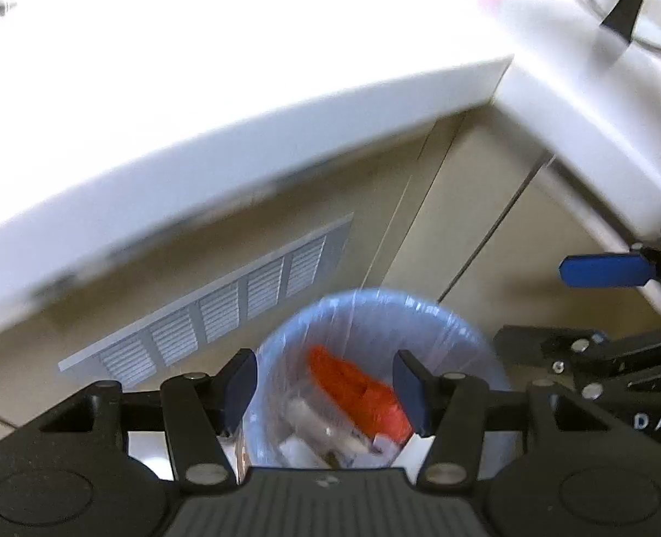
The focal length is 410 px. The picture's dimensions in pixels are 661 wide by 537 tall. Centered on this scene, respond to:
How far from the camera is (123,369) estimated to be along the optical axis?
0.25 m

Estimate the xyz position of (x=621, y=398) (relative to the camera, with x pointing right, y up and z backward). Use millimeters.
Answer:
(92, -42, -99)

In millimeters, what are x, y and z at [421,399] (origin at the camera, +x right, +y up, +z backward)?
(25, -36, -105)

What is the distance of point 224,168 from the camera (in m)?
0.14

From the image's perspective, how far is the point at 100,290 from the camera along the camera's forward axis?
0.18 meters

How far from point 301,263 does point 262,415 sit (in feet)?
0.41

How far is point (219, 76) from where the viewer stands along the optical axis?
14.6 centimetres

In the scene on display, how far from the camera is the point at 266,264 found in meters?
0.27

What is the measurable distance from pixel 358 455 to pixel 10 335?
1.105 feet

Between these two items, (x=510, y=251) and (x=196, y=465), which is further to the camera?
(x=510, y=251)

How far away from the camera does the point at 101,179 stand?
111 mm

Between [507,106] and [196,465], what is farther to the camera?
[507,106]

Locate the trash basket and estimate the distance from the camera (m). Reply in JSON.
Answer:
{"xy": [452, 330], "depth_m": 0.388}

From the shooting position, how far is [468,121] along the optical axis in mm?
297

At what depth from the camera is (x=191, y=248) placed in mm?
206

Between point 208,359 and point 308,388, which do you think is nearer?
point 208,359

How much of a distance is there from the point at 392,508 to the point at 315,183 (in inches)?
8.00

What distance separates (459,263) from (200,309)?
24.4cm
